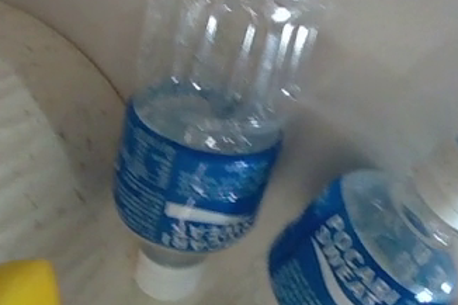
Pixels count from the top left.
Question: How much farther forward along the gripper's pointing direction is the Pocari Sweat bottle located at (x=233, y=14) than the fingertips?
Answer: Roughly 16.0 centimeters

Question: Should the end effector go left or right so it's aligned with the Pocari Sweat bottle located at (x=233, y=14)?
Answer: Left

